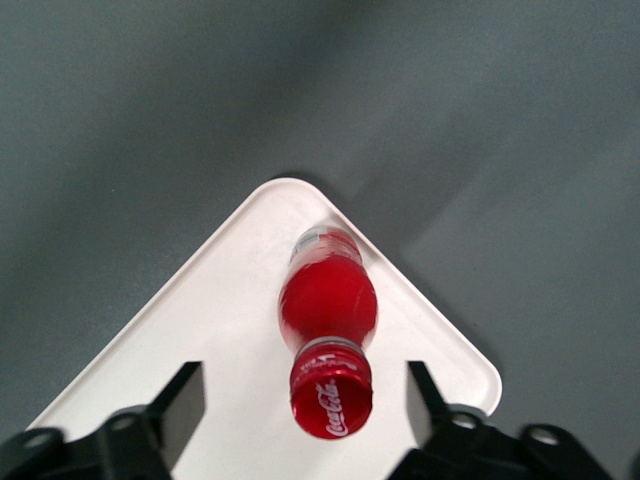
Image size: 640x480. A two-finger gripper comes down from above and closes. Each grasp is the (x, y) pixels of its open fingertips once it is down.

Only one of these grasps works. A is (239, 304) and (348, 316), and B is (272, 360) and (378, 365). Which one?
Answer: B

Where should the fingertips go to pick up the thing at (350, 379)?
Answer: [[263, 360], [388, 355]]

